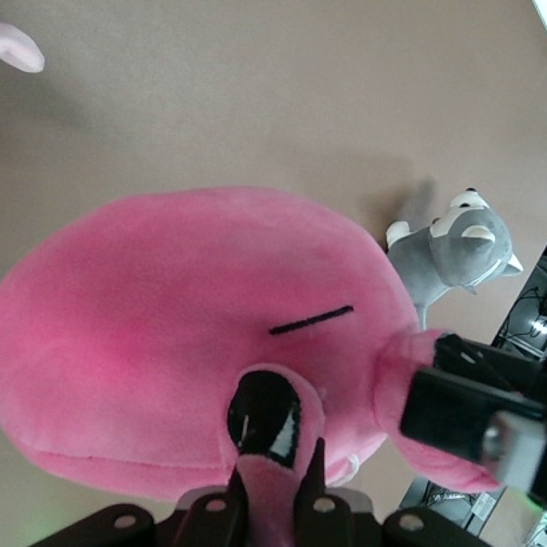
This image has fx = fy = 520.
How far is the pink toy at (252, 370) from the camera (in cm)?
18.9
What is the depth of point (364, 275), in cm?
19.7
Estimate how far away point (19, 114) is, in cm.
40.0
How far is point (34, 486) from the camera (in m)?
0.528
